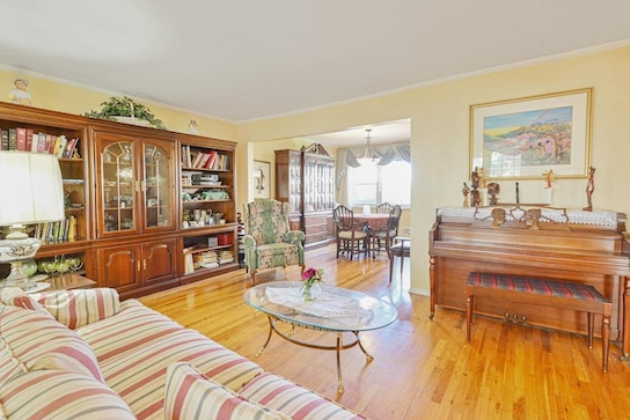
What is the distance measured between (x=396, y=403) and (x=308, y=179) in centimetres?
495

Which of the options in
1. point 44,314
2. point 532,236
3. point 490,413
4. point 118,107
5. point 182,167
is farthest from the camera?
point 182,167

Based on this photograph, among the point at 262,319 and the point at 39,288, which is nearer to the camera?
the point at 39,288

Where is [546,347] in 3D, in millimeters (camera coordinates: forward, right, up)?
(2222, 1779, -1055)

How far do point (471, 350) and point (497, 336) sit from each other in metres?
0.38

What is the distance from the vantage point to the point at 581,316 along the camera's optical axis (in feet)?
7.70

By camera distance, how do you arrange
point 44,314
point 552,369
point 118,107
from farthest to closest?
point 118,107 > point 552,369 > point 44,314

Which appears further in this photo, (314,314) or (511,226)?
(511,226)

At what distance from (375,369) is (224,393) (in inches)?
66.0

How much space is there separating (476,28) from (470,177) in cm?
141

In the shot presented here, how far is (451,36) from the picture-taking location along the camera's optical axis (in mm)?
2277

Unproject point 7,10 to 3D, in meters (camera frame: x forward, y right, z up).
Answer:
(2.09, -2.05, 1.34)

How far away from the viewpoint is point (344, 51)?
2566mm

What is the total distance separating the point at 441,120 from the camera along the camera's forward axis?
3203 mm

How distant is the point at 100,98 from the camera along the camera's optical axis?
3.65 m

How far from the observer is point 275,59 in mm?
2760

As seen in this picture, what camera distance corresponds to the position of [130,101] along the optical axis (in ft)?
11.3

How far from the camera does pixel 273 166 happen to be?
6.15m

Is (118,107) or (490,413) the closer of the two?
(490,413)

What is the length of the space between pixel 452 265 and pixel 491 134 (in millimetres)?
1378

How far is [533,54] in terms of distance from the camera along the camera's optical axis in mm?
2548

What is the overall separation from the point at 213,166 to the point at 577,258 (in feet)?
13.7

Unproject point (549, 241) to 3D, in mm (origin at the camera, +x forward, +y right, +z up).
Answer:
(2398, 1970, -260)
